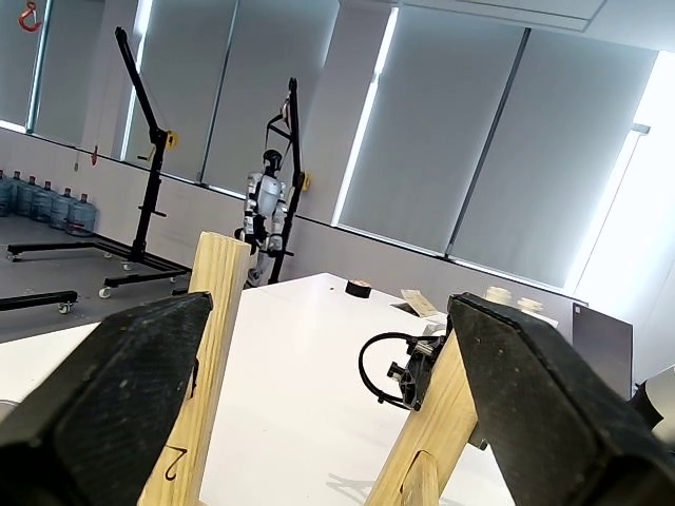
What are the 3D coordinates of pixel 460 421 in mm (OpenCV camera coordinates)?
(78, 92, 205)

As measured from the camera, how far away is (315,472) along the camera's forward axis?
345 mm

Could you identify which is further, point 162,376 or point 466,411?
point 466,411

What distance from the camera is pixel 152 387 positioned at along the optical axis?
0.219 ft

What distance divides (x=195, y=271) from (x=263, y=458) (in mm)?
264

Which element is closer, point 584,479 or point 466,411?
point 584,479

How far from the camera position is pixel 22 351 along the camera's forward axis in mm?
378

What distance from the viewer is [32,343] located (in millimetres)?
399

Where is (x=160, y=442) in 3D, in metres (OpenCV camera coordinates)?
(-0.038, 0.036, 0.070)

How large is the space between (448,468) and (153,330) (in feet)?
0.717

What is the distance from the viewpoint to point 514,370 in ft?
0.220

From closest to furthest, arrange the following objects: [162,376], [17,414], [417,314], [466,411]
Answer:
[17,414], [162,376], [466,411], [417,314]

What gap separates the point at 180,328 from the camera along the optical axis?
79mm

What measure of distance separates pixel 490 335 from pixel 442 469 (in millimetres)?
182

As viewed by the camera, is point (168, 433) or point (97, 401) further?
point (168, 433)

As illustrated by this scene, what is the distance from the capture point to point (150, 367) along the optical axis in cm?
6.6

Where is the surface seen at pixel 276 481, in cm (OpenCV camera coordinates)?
(-6.0, 20.4, 32.1)

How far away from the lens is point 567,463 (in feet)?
0.178

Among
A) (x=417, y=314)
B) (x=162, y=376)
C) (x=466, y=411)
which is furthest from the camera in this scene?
(x=417, y=314)

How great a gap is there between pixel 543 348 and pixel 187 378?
3.24 inches

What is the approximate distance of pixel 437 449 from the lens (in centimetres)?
21.3

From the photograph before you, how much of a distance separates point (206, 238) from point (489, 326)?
0.136 metres

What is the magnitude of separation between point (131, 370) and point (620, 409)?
0.085 meters
